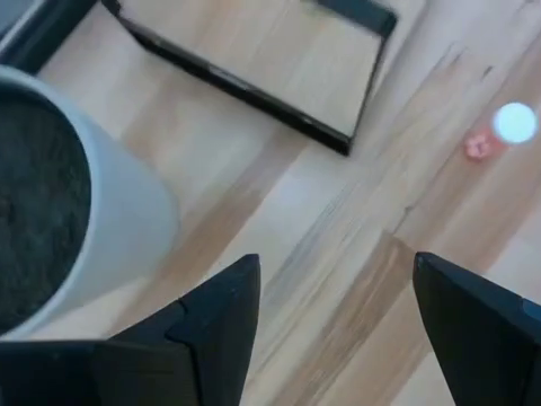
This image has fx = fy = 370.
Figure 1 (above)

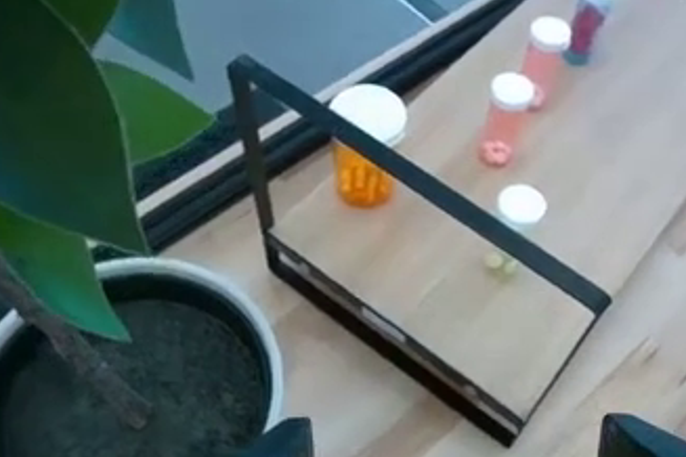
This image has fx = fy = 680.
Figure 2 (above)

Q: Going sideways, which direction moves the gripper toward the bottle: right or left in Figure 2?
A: Right.
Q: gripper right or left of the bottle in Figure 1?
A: Left.
